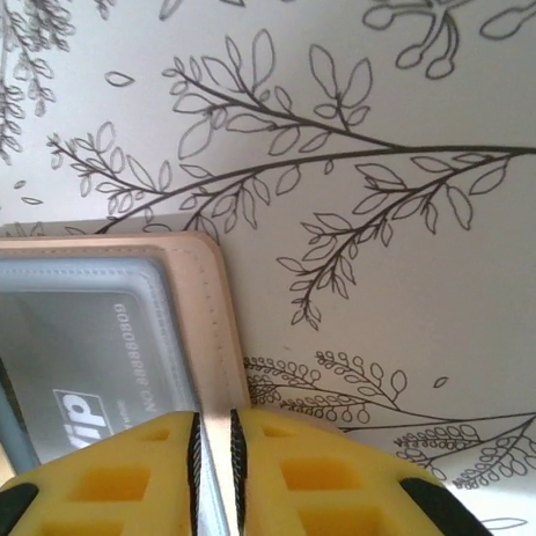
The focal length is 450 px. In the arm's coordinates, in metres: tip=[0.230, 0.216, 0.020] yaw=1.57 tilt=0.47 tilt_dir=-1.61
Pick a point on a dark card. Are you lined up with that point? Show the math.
Dark card: at (81, 364)
Where the gripper would land: (227, 412)
Error right in the picture ≈ -0.036 m
Error up in the picture ≈ 0.005 m
Picture right, in the arm's axes = (cos(yaw), sin(yaw)) = (cos(1.57), sin(1.57)) = (0.001, 1.000)
Picture up, in the arm's axes = (-sin(yaw), cos(yaw)) = (-1.000, 0.001)
Move = error right × picture right + error up × picture up = -0.036 × (0.001, 1.000) + 0.005 × (-1.000, 0.001) = (-0.005, -0.036) m
Goal = tip + move = (0.230, 0.216) + (-0.005, -0.036) = (0.225, 0.180) m
Distance to move = √((-0.005)² + (-0.036)²) = 0.036 m
Lined up (within 0.02 m)? 0.036 ≥ 0.02, so no
